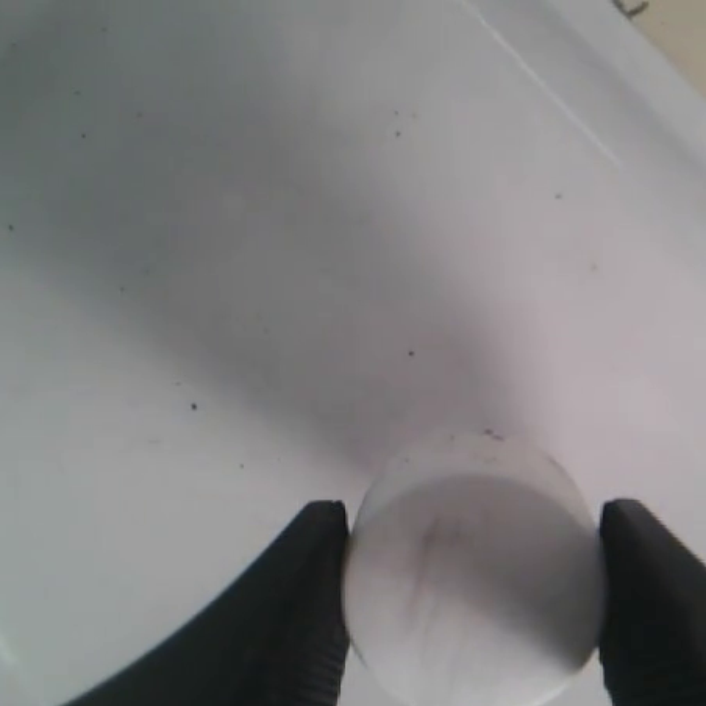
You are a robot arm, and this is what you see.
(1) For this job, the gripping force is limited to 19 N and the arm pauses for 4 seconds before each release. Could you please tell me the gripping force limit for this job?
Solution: The gripping force is limited to 19 N.
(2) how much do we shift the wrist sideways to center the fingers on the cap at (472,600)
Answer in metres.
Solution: Left 0.001 m
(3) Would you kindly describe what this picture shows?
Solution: A pale, round object sits between two dark gripper fingers above a whitish surface dotted with small dark specks.
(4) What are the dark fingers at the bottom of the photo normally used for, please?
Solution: Gripping and holding objects
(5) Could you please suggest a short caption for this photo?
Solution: Round white object between dark gripper fingers
